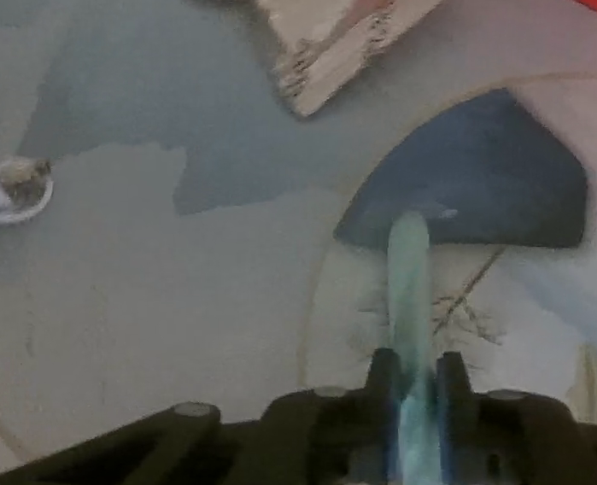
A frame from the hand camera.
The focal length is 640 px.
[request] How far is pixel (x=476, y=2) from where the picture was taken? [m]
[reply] 0.258
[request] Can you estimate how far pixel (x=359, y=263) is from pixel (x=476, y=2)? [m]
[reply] 0.140
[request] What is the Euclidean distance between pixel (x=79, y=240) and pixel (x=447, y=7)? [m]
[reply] 0.177
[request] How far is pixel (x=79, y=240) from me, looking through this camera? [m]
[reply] 0.203
